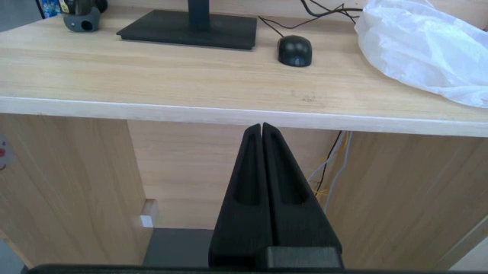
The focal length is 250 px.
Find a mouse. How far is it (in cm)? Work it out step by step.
Pixel: (293, 45)
Endpoints: (278, 50), (311, 50)
Span in pixels = 311 - 278 = 33 px
True span: about 4.8 cm
Depth = focal length * true span / span in pixels = 250 * 4.8 / 33 = 36.4 cm
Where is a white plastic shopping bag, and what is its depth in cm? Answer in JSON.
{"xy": [422, 46], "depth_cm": 29.6}
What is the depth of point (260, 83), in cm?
30.1
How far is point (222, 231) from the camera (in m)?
0.068
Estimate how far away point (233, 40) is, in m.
0.402
